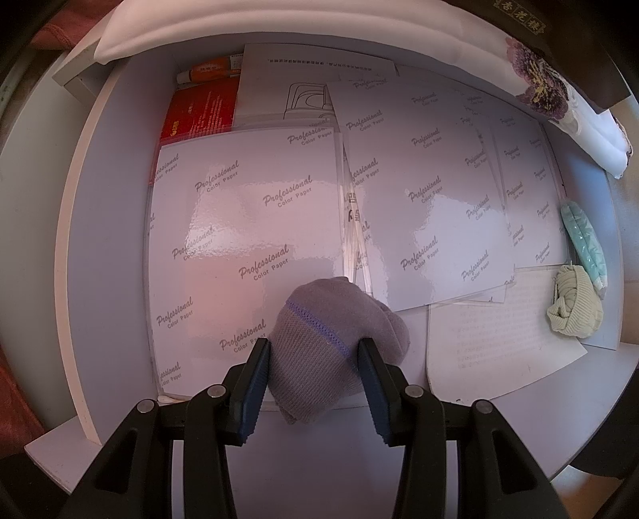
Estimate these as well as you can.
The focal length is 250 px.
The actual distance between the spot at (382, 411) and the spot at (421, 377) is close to 92 mm.
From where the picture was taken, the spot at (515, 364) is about 144 mm away.
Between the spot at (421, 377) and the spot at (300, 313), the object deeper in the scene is the spot at (421, 377).
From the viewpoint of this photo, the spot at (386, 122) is 147 mm away.
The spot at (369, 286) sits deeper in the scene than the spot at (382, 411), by 74 mm.
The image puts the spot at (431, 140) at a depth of 146 mm.
